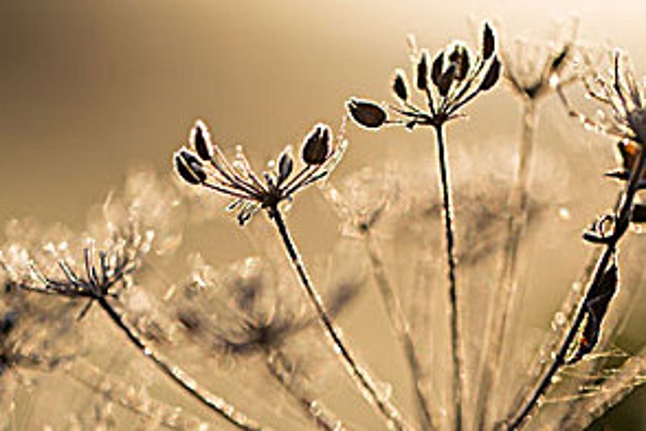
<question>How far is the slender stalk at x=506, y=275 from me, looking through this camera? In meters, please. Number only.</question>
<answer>0.150</answer>
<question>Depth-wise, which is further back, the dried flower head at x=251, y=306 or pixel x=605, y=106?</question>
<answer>dried flower head at x=251, y=306</answer>
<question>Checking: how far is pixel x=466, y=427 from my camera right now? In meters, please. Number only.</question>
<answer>0.139</answer>
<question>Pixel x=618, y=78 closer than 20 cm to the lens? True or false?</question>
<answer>True.</answer>
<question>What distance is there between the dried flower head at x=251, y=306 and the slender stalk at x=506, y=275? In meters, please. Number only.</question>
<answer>0.024</answer>
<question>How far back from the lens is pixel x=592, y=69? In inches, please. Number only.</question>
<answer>5.1</answer>
